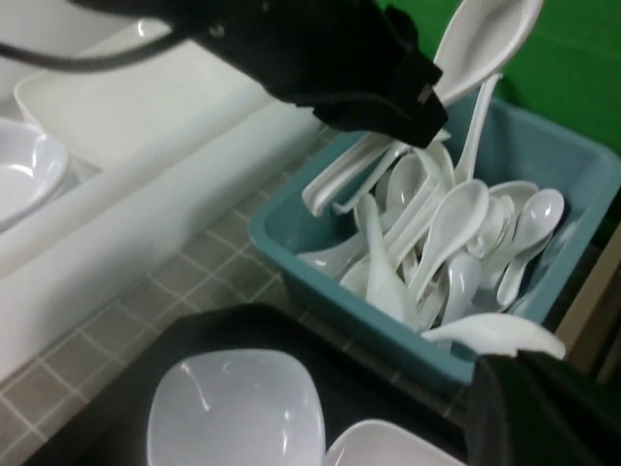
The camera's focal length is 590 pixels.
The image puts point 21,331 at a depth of 45cm.
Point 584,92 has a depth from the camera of 54cm.
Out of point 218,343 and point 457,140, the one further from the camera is point 457,140.
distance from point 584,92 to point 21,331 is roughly 52cm
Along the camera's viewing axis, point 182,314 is 51cm out.
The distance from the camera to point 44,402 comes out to 46cm.
